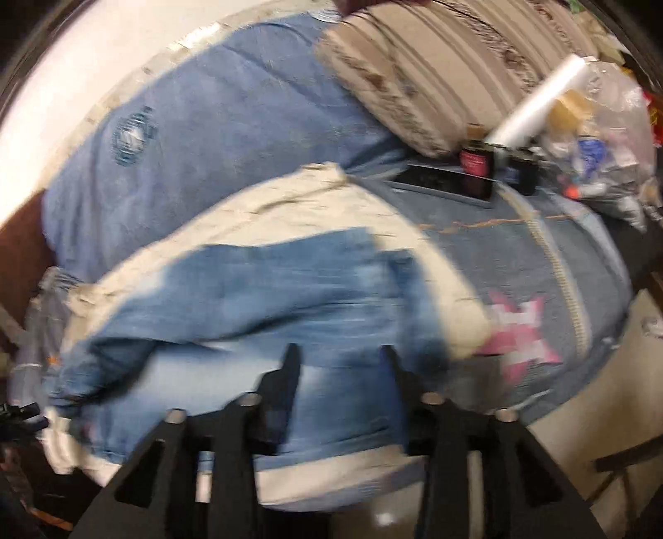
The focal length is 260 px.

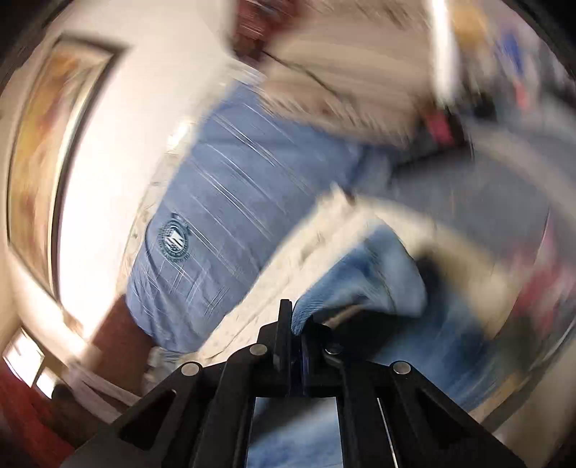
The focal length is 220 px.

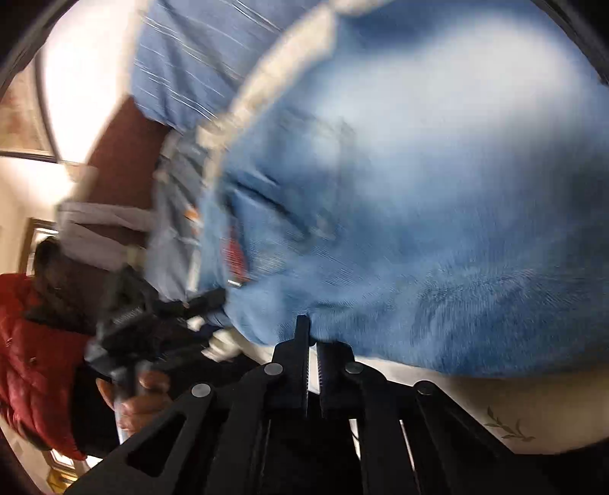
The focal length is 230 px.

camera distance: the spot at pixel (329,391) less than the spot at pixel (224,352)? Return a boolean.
True

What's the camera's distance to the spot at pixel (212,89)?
~41.3 centimetres.

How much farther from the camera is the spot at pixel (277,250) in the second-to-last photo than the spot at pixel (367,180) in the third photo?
45.7 centimetres.

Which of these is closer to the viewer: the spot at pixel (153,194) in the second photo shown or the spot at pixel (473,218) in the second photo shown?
The spot at pixel (473,218) in the second photo shown.

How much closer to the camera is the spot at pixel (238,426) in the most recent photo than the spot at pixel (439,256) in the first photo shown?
20.4 centimetres.

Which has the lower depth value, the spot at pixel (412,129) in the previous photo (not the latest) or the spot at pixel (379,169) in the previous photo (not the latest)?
The spot at pixel (412,129) in the previous photo (not the latest).

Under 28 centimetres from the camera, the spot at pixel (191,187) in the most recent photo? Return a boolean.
False

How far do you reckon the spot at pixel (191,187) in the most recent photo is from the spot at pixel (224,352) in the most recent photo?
~37.6 centimetres.

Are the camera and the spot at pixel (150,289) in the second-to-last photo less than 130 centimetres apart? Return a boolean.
True

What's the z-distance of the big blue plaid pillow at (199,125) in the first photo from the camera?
~41.9 centimetres.

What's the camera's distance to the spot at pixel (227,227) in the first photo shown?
~42.1 centimetres.

